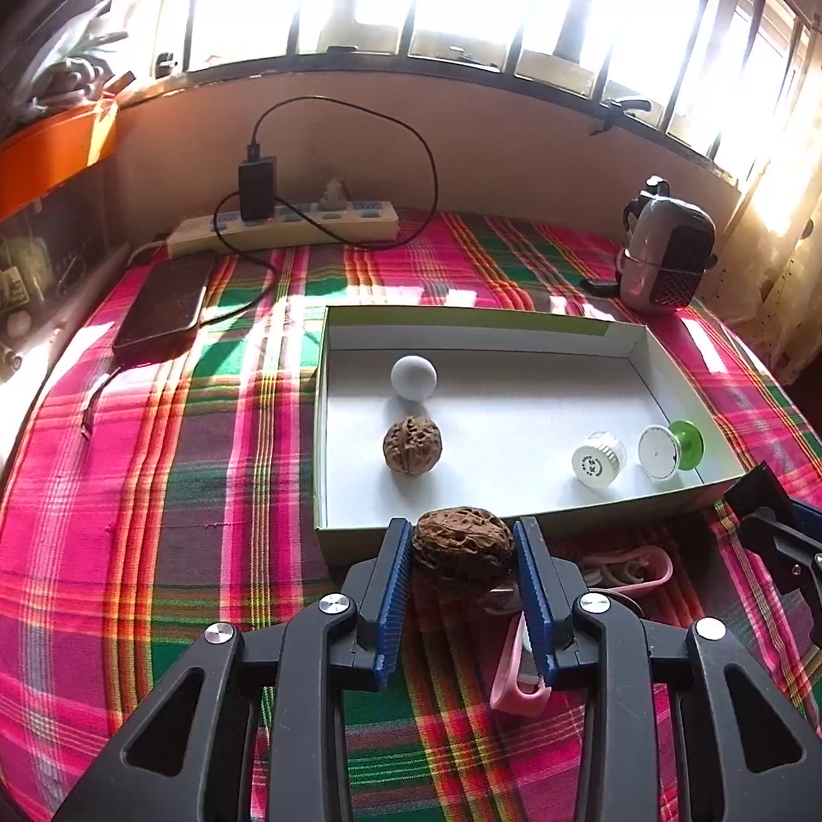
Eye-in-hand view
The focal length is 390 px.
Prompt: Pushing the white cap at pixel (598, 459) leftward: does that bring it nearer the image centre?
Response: yes

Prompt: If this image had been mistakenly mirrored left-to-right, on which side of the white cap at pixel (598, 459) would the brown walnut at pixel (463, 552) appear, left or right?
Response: right

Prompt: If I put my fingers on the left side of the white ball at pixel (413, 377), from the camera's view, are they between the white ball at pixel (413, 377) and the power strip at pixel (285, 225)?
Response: yes

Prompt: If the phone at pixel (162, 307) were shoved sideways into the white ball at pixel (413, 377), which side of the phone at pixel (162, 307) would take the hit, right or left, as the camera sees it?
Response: right

